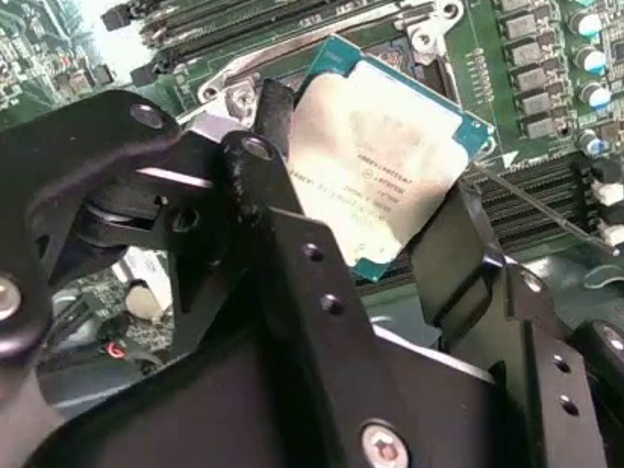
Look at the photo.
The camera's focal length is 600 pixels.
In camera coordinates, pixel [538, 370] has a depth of 91 mm.
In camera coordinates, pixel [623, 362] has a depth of 108 mm.
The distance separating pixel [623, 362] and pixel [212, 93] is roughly 172 mm.
